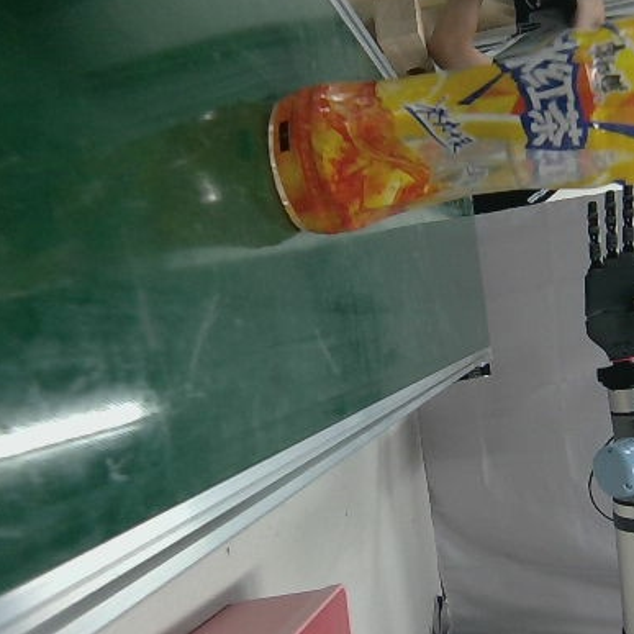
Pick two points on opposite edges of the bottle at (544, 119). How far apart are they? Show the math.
Physical span ~ 5.7 cm
Opposite edges: (533, 56), (557, 189)
Apparent span = sqrt((557 - 533)**2 + (189 - 56)**2) = 135 px
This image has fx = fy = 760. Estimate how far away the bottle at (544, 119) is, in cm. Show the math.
Depth = focal length * physical span / apparent span = 760 * 5.7 / 135 = 32.1 cm
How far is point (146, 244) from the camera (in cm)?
21.2
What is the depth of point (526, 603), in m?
1.60
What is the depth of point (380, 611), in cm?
114.1
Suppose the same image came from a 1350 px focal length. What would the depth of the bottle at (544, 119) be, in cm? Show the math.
Depth = focal length * physical span / apparent span = 1350 * 5.7 / 135 = 57.0 cm
